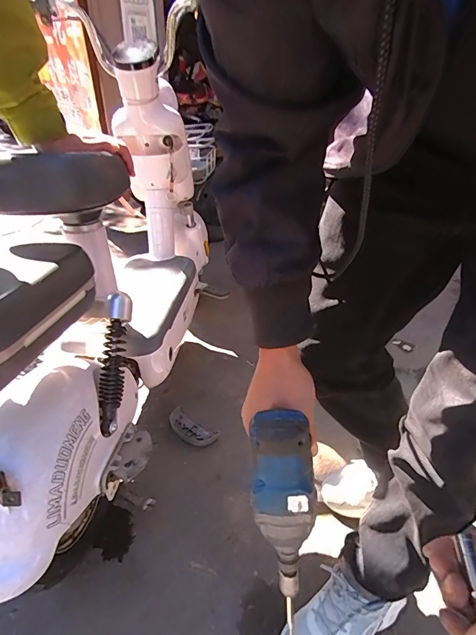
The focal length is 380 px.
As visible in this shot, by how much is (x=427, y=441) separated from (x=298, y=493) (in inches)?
8.19

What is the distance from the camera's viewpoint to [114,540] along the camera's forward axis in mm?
812

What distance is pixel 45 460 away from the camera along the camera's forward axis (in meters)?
0.584

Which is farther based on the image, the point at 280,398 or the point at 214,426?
the point at 214,426

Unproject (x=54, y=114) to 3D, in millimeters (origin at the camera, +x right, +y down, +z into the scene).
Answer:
(-310, -342, 643)

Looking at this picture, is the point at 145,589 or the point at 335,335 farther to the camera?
the point at 145,589

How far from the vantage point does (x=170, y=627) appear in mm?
693

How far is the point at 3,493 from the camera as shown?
525 mm

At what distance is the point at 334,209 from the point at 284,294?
0.594 feet

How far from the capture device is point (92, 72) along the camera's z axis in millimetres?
1545

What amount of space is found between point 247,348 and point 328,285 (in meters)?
0.887

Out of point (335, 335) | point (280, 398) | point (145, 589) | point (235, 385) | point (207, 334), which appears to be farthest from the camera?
point (207, 334)

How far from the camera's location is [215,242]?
2164 mm

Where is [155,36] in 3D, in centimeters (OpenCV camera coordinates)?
(-34.0, -116.0, 157.3)

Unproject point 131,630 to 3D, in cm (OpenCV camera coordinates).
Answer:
(-19.1, 56.2, 68.5)

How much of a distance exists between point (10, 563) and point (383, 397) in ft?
2.056

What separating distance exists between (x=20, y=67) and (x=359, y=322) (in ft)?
2.110

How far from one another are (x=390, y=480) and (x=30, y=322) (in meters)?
0.572

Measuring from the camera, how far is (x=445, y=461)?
0.448 meters

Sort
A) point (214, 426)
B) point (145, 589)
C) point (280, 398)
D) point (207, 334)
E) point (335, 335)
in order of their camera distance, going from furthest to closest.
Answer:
point (207, 334)
point (214, 426)
point (145, 589)
point (335, 335)
point (280, 398)

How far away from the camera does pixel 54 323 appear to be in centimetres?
55.7

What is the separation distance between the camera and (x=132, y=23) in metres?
1.550
